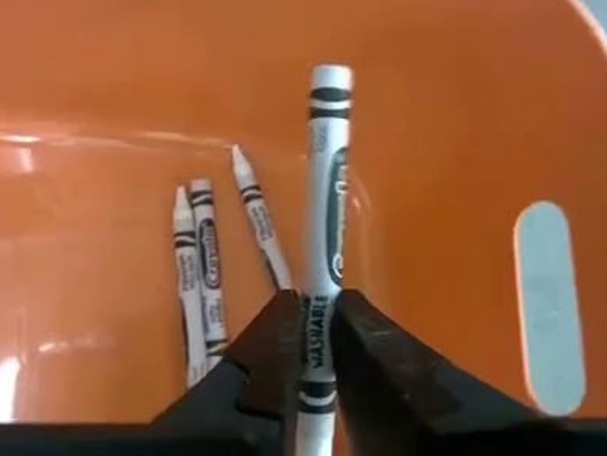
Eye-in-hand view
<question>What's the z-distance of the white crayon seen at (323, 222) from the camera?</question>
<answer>Depth: 10.2 centimetres.</answer>
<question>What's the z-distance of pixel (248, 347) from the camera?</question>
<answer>Depth: 7.8 centimetres.</answer>
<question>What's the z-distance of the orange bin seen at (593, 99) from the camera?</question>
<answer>Depth: 14.1 centimetres.</answer>
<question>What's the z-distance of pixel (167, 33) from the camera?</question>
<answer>Depth: 16.6 centimetres.</answer>
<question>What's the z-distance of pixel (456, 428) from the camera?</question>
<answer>Depth: 5.7 centimetres.</answer>
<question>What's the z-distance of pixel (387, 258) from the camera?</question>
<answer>Depth: 22.2 centimetres.</answer>
